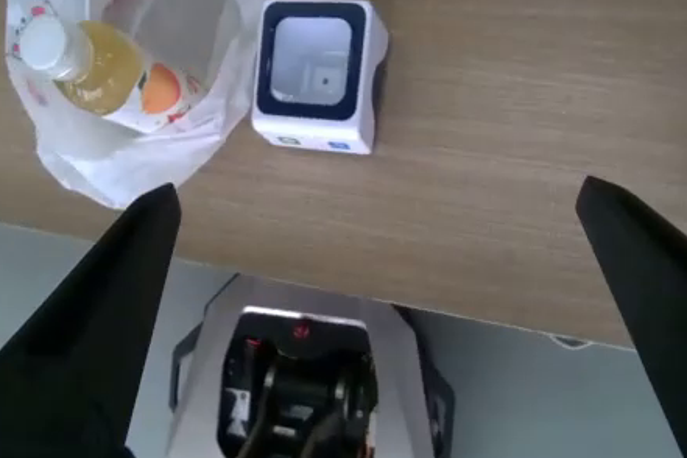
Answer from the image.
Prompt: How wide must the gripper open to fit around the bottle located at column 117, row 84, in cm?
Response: Just about 6.1 cm.

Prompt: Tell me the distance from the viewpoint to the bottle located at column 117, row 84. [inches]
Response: Somewhere near 14.5 in.

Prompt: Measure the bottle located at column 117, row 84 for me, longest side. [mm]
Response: I make the bottle located at column 117, row 84 about 123 mm.

